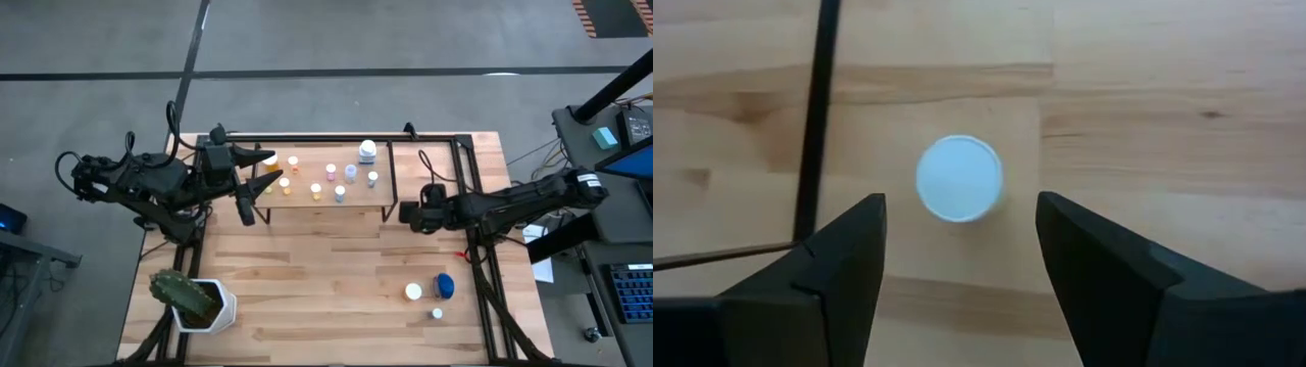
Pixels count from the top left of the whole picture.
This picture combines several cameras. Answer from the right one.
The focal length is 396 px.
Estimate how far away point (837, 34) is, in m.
0.212
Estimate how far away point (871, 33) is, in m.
0.206
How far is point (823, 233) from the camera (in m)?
0.080
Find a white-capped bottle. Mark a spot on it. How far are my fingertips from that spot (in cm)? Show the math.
Where the fingertips would meet: pixel (973, 215), depth ≈ 10.9 cm
White-capped bottle: pixel (960, 177), depth ≈ 11.8 cm
Forward = object depth - fingertip depth = 11.8 - 10.9 = 0.9 cm
Right of the fingertips ≈ -0.3 cm
Down from the fingertips ≈ -1.0 cm
Straight-line distance = √(forward² + right² + down²) = √(0.9² + (-0.3)² + (-1.0)²) = 1.4 cm
